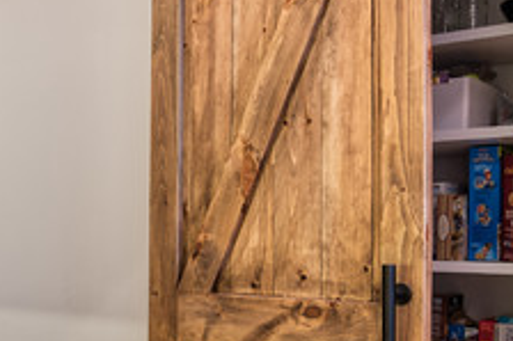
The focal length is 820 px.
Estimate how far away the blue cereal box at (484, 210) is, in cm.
251.0
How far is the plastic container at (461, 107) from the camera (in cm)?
249.6
